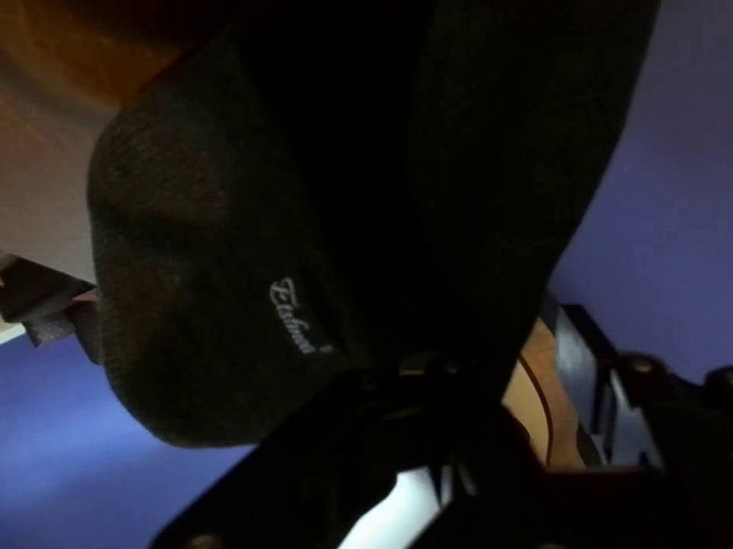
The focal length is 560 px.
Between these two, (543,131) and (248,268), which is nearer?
(543,131)

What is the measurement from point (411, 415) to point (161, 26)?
0.12 meters

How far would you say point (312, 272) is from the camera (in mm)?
159

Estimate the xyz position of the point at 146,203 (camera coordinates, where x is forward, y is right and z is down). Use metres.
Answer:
(0.159, -0.060, -0.019)

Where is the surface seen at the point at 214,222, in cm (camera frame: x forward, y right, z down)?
(15.9, -4.2, -1.4)

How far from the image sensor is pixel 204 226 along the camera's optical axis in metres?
0.16

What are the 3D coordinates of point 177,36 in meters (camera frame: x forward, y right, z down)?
(0.163, -0.053, -0.067)

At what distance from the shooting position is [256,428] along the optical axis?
185 millimetres

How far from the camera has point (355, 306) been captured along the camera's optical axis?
16.2cm

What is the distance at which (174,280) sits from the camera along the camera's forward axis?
165mm

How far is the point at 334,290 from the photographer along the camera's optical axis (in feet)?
0.53

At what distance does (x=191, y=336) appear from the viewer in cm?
17.1

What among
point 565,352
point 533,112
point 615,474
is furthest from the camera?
point 565,352

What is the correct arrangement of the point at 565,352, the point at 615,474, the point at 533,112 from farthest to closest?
the point at 565,352, the point at 533,112, the point at 615,474

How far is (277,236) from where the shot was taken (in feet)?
0.52

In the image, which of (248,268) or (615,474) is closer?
(615,474)

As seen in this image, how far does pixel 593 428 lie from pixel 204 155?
0.12 m

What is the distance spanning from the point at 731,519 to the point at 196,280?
139mm

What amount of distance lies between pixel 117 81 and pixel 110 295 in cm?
6.4

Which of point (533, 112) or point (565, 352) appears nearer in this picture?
point (533, 112)

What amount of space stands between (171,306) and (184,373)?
0.02m

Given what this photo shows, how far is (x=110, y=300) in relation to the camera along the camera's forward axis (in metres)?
0.17

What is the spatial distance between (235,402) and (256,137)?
82 millimetres
